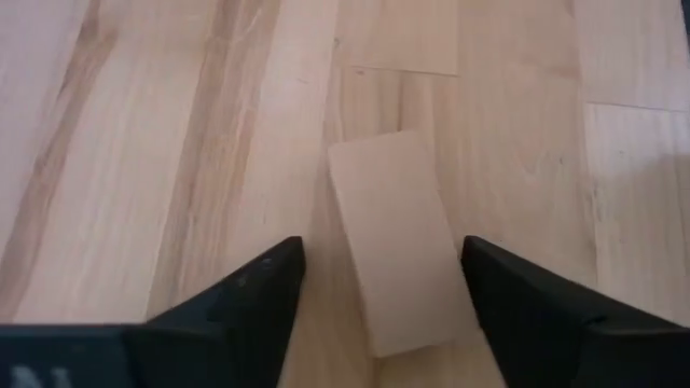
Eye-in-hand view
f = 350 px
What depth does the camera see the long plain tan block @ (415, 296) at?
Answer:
Around 0.093m
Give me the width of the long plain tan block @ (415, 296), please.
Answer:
Around 0.028m
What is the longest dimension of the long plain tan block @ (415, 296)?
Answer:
Around 0.059m
